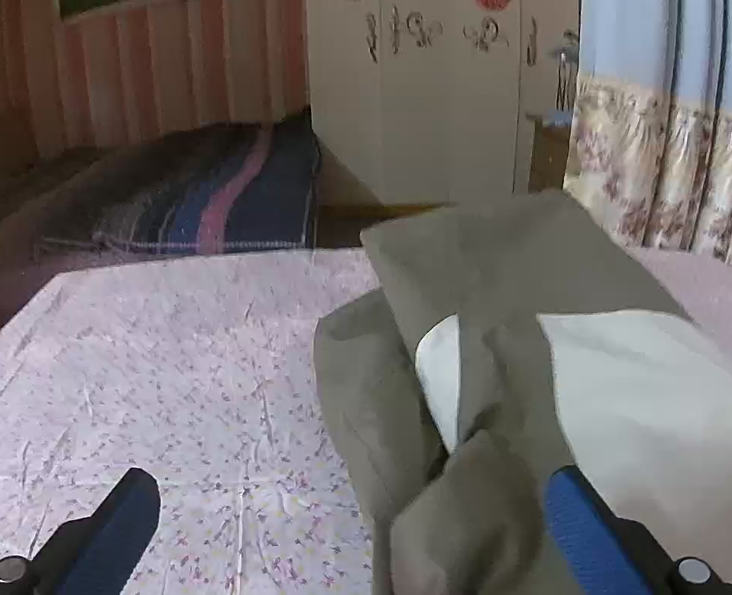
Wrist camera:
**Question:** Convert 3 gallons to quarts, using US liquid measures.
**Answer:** 3 US gallons is 12 quarts.

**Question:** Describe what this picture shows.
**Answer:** A folded grey-green and white piece of fabric lies on a pale floral cover between two gripper fingers, with a dark striped cover, a white wardrobe and curtains in the background.

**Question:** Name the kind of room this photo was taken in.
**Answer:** It looks like a bedroom.

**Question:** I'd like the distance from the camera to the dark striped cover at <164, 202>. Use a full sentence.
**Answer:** The distance from the camera to the dark striped cover at <164, 202> comes out to 1.407m.

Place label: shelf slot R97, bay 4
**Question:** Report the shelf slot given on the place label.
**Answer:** The shelf slot is R97.

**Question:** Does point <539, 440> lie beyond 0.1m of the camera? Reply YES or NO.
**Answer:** YES

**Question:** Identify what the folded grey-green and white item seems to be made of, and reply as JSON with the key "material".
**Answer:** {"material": "fabric"}

